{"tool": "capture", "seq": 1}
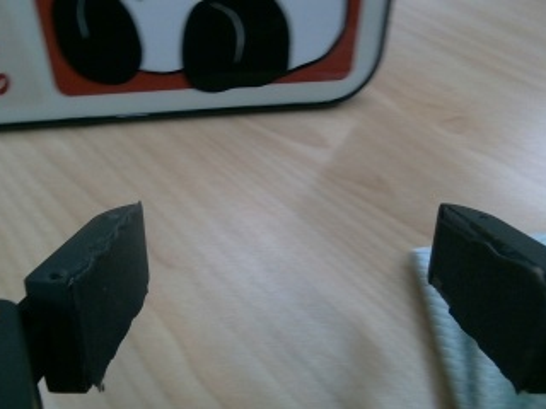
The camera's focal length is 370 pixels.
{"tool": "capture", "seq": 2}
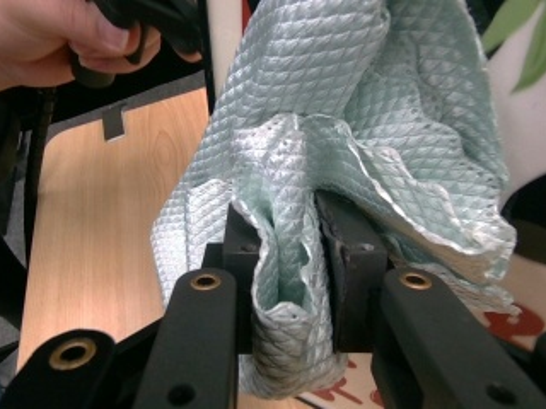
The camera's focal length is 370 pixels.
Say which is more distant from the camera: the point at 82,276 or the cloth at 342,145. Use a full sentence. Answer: Of the point at 82,276 and the cloth at 342,145, the one sitting further away is the point at 82,276.
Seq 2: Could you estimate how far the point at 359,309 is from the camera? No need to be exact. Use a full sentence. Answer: The point at 359,309 appears at a camera distance of 8 centimetres.
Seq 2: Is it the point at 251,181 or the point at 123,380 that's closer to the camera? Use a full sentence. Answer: Comparing the point at 251,181 with the point at 123,380, the nearer to the camera is the point at 123,380.
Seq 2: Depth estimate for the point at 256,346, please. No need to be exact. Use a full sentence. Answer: Seen from the camera, the point at 256,346 lies at a depth of 8 centimetres.
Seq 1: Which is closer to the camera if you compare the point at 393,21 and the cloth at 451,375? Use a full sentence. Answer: Between the point at 393,21 and the cloth at 451,375, the one that comes first in depth is the cloth at 451,375.
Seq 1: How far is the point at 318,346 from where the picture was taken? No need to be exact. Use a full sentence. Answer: Looking through the camera, the point at 318,346 is about 13 centimetres away.
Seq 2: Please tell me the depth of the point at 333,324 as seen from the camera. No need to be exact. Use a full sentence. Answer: From the look of it, the point at 333,324 is 8 centimetres from the camera.
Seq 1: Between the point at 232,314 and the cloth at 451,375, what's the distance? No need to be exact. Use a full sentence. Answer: The Euclidean distance from the point at 232,314 to the cloth at 451,375 measures 8 centimetres.
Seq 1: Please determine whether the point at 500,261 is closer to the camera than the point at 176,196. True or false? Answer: True.
